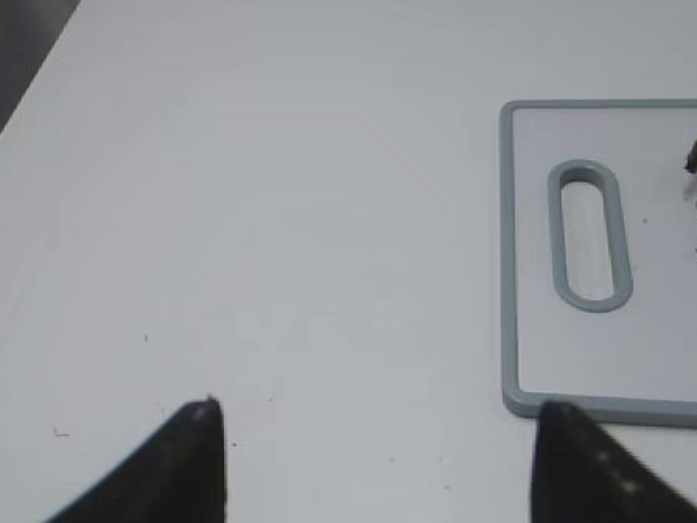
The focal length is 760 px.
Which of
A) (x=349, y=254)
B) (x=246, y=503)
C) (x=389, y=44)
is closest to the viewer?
(x=246, y=503)

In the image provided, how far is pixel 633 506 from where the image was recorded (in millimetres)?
92

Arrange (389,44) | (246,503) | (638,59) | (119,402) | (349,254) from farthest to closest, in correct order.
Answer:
(389,44) > (638,59) > (349,254) > (119,402) > (246,503)

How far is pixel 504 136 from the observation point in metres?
0.489

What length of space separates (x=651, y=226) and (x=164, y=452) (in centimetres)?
37.9

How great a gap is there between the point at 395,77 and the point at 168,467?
476 millimetres

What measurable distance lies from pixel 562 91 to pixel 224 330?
27.8 cm

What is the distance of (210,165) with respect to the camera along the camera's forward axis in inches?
20.02

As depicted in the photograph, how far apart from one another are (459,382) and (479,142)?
17.9cm

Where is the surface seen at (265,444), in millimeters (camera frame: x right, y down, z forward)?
(-40, 89, 374)

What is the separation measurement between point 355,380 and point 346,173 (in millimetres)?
153

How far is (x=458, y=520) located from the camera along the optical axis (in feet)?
1.111

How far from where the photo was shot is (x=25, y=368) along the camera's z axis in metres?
0.421

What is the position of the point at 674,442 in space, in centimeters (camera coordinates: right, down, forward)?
(14.9, 8.3, 35.0)

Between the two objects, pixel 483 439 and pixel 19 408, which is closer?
pixel 483 439

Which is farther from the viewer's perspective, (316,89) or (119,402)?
(316,89)

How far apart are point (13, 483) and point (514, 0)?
474mm

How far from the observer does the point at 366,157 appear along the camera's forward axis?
0.496 meters

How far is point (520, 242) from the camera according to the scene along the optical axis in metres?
0.430

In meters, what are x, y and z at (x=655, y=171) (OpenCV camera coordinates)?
(0.183, -0.053, 0.452)

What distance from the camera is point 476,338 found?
397mm

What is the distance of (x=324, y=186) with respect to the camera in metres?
0.484
